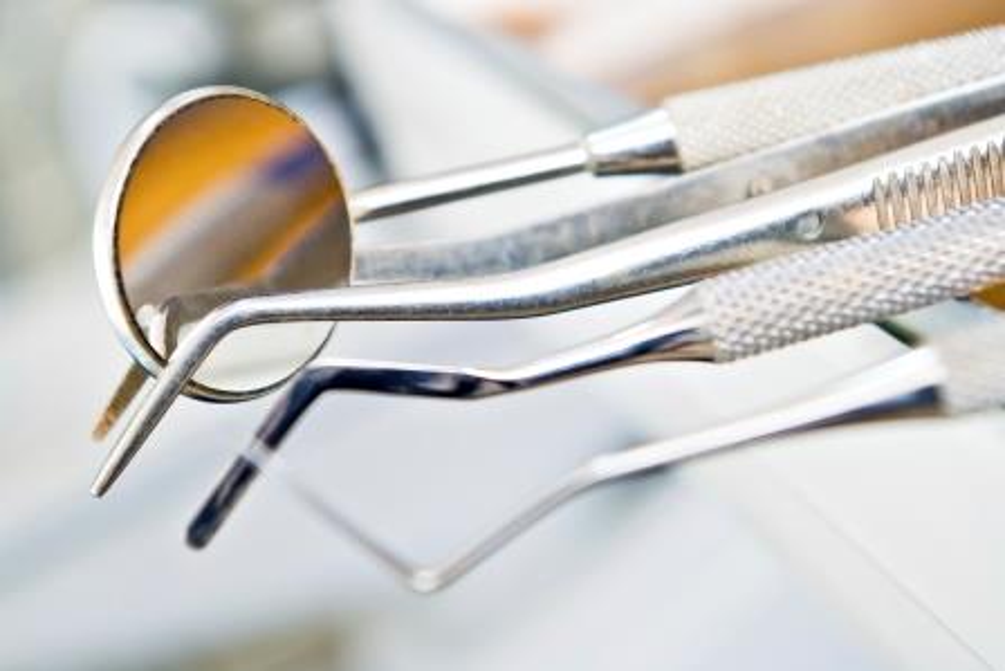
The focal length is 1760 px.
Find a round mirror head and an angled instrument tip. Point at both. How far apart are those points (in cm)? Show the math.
Round mirror head: at (220, 234), depth ≈ 13.2 cm
Angled instrument tip: at (225, 497), depth ≈ 12.9 cm
Offset across the image ≈ 1.9 cm
Depth offset = 13.2 - 12.9 = 0.3 cm
Distance = √(offset across the image² + depth offset²) = √(1.9² + 0.3²) = 1.9 cm
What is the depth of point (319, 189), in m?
0.126
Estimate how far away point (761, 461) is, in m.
0.140
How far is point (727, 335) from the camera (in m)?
0.109
